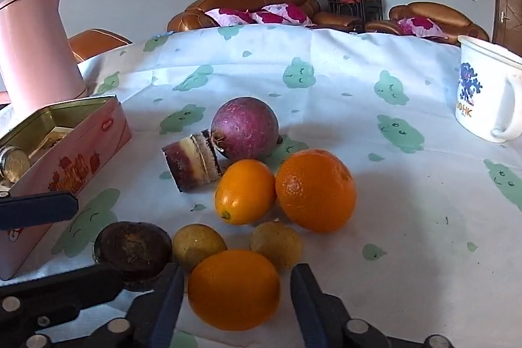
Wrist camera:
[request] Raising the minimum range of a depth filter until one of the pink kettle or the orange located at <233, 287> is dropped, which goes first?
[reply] The orange.
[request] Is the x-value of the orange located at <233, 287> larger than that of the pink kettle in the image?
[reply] Yes.
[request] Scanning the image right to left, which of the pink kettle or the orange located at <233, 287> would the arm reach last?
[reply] The pink kettle.
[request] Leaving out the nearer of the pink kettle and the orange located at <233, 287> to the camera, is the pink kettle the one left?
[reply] Yes.
